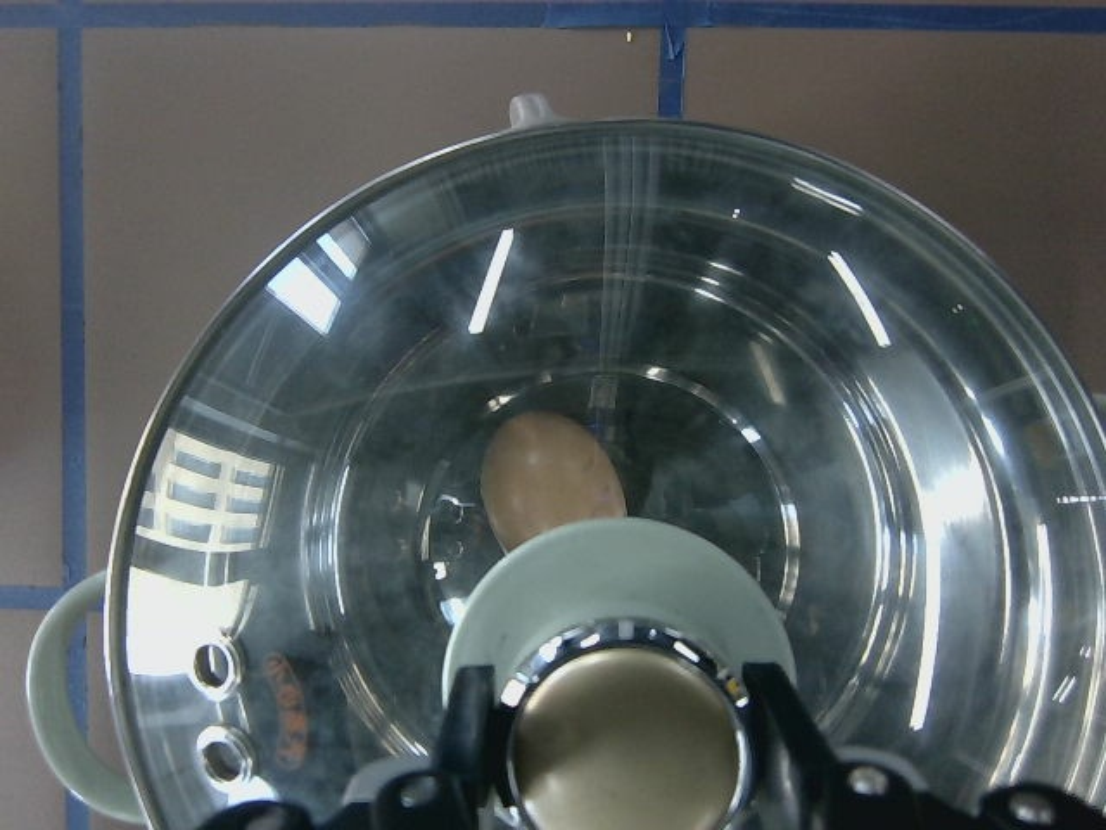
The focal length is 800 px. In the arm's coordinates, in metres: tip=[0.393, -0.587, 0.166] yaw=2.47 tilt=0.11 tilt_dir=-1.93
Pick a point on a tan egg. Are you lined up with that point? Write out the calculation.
Tan egg: pixel (546, 474)
Spot straight below the gripper: (617, 709)
Gap right in the picture ≈ -0.018 m
Gap up in the picture ≈ 0.042 m
Picture right, in the arm's axes = (cos(yaw), sin(yaw)) = (cos(2.47), sin(2.47)) = (-0.783, 0.622)
Picture up, in the arm's axes = (-sin(yaw), cos(yaw)) = (-0.622, -0.783)
Move = gap right × picture right + gap up × picture up = -0.018 × (-0.783, 0.622) + 0.042 × (-0.622, -0.783) = (-0.012, -0.044) m
Target = tip + move = (0.393, -0.587) + (-0.012, -0.044) = (0.381, -0.631) m
Distance to move = √((-0.012)² + (-0.044)²) = 0.046 m
Lined up (within 0.02 m)? 0.046 ≥ 0.02, so no
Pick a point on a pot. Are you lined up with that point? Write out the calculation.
Pot: pixel (329, 384)
Spot straight below the gripper: (617, 709)
Gap right in the picture ≈ -0.075 m
Gap up in the picture ≈ 0.068 m
Picture right, in the arm's axes = (cos(yaw), sin(yaw)) = (cos(2.47), sin(2.47)) = (-0.783, 0.622)
Picture up, in the arm's axes = (-sin(yaw), cos(yaw)) = (-0.622, -0.783)
Move = gap right × picture right + gap up × picture up = -0.075 × (-0.783, 0.622) + 0.068 × (-0.622, -0.783) = (0.016, -0.100) m
Target = tip + move = (0.393, -0.587) + (0.016, -0.100) = (0.409, -0.687) m
Distance to move = √(0.016² + (-0.100)²) = 0.101 m
Lined up (within 0.02 m)? 0.101 ≥ 0.02, so no
